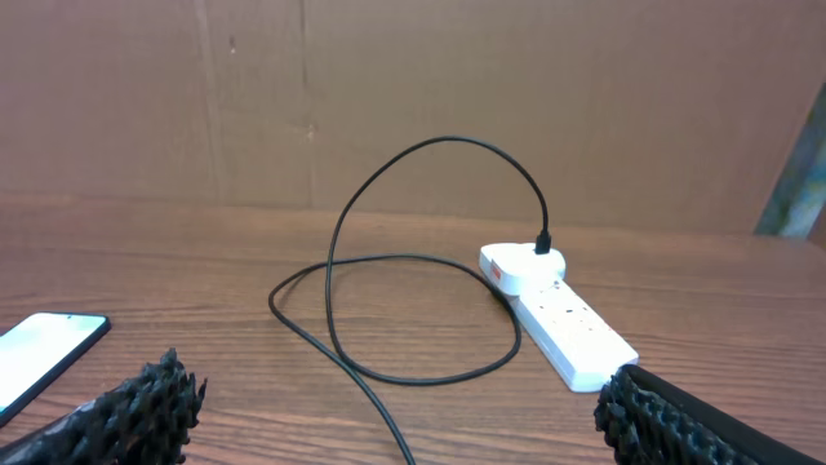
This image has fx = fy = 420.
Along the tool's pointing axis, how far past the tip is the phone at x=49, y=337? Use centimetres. 20.8 centimetres
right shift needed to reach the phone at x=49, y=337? No
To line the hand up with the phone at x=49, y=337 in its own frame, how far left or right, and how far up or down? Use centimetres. 30.6 centimetres to the left; 15.7 centimetres down
